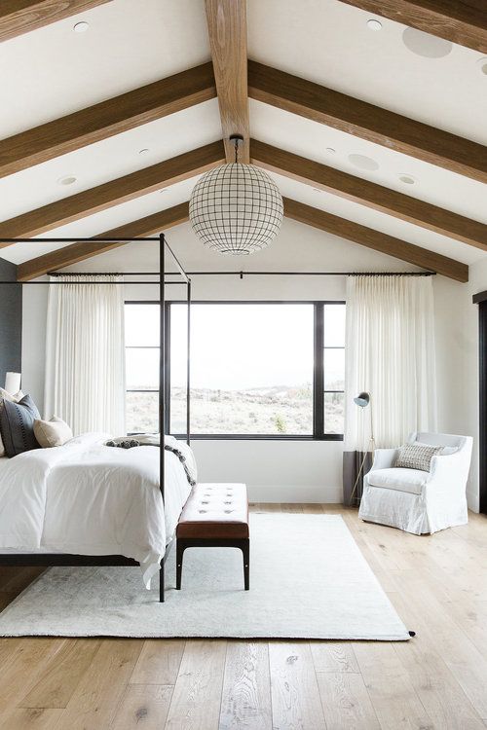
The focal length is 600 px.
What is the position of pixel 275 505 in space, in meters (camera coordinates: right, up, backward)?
(0.33, -1.48, -6.31)

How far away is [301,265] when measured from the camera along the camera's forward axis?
21.5ft

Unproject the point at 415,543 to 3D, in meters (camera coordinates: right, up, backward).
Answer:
(1.38, -1.43, -4.80)

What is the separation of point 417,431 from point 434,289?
1541 mm

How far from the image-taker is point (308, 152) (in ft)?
16.3

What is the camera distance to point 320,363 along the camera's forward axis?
659 centimetres

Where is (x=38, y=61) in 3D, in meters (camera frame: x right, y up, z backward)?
(-1.09, 1.61, -3.18)

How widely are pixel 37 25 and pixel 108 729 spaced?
115 inches

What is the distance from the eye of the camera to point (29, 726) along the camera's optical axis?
2.28 meters

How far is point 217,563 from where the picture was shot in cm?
420

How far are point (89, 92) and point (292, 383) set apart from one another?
383 centimetres

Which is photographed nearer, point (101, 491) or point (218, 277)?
point (101, 491)

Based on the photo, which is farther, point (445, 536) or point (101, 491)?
point (445, 536)

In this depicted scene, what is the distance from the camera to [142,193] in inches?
203

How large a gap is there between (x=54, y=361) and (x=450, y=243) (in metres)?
4.20

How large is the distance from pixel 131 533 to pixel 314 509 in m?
3.07

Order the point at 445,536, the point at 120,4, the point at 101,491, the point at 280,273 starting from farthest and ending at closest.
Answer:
the point at 280,273 → the point at 445,536 → the point at 101,491 → the point at 120,4

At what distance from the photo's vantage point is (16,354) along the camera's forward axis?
6.29 m

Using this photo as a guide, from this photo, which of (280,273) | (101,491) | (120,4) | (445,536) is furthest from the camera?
(280,273)

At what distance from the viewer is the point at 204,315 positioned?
670cm

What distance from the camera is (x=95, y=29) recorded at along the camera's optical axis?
3064 mm

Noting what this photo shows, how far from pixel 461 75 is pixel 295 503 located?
14.7ft

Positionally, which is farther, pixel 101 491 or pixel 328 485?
pixel 328 485
